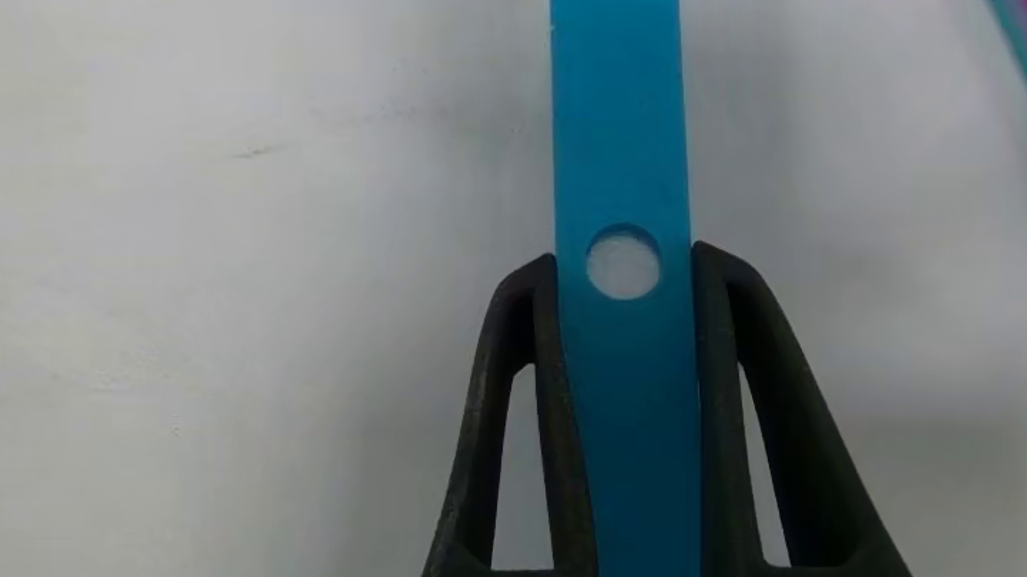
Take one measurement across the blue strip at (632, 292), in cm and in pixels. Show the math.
Physical size ~ 1.8 cm
Edges: (559, 296), (691, 289)
Size in pixels = sqrt((691 - 559)**2 + (296 - 289)**2) = 132 px
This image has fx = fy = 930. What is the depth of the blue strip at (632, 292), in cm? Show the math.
Distance = focal length * physical size / size in pixels = 930 * 1.8 / 132 = 12.7 cm
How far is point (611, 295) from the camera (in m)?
0.129
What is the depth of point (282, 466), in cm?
14.3
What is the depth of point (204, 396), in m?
0.146
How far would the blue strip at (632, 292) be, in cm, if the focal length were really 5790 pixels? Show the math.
Distance = focal length * physical size / size in pixels = 5790 * 1.8 / 132 = 79.0 cm
